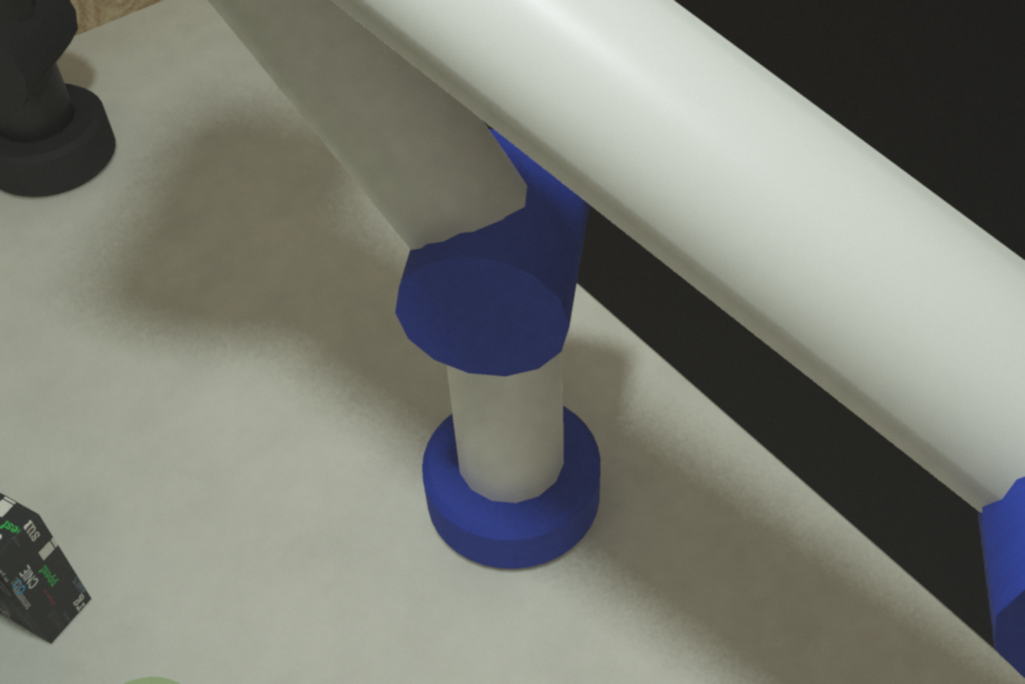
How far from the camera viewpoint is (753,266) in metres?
0.275

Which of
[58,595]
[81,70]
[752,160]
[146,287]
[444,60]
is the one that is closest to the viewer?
[752,160]

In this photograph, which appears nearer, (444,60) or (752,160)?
(752,160)

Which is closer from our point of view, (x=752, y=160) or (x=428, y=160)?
(x=752, y=160)

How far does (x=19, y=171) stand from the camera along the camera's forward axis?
779 mm

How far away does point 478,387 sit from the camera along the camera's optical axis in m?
0.517

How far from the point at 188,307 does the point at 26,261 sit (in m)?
0.123

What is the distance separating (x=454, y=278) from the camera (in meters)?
0.449

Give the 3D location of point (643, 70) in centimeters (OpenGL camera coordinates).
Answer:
(3.1, 6.4, -27.7)

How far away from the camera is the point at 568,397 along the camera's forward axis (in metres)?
0.668

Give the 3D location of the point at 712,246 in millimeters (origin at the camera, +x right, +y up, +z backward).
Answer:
(47, 23, -278)

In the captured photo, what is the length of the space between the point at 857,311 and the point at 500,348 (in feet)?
0.739

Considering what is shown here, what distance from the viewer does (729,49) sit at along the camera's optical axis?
28.7 centimetres

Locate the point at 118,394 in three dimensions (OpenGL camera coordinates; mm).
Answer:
(-230, -31, -683)

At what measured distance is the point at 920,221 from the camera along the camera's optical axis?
269 millimetres

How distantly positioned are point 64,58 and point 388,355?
0.416 metres

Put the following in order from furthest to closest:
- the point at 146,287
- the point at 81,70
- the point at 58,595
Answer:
the point at 81,70
the point at 146,287
the point at 58,595

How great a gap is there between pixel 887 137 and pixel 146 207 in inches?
49.47

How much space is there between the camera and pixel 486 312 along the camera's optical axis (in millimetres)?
461

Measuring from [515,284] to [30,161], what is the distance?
0.470m

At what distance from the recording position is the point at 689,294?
5.054 ft

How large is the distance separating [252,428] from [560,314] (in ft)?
0.892
